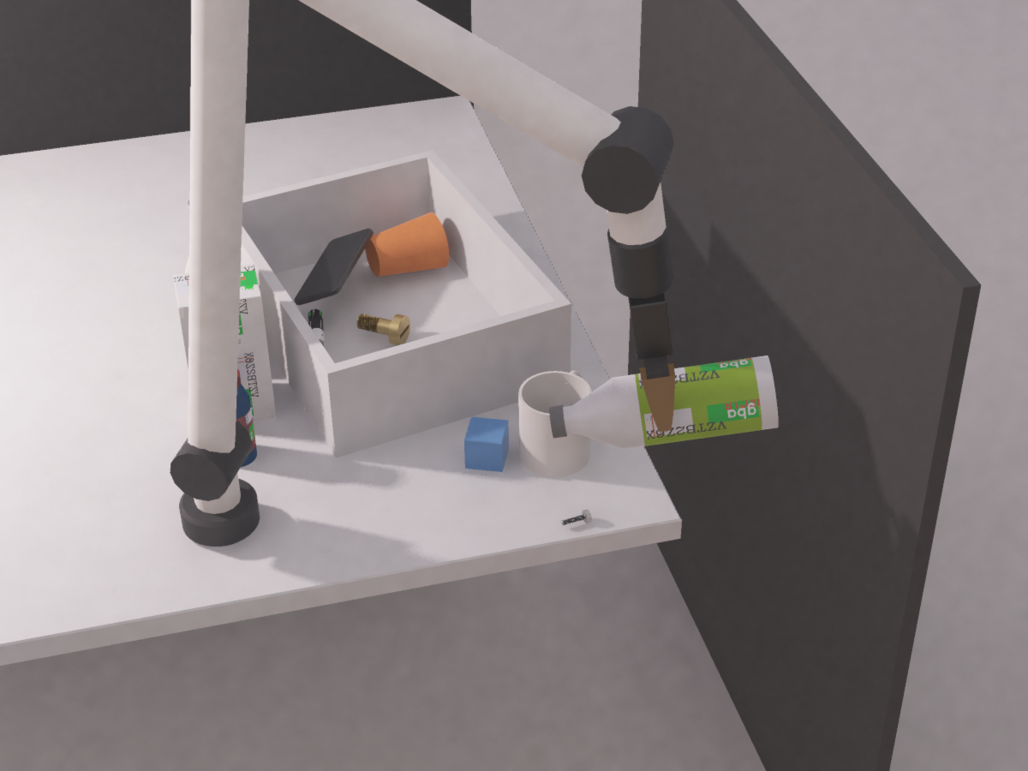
Question: Guess how far the mug located at (x=537, y=424) is from the lens. Give it in m.
Answer: 1.85 metres.

Question: I want to know how far the battery located at (x=317, y=324) is from the cup located at (x=409, y=248). Give it in m.
Answer: Just about 0.16 metres.

Question: How far is the spot at (x=475, y=367) from me, looking through this camera (m)?
Answer: Its depth is about 1.94 metres.

Question: Which is the more distant of the bottle located at (x=695, y=409) and the cup located at (x=409, y=248)?
Answer: The cup is the farther one.

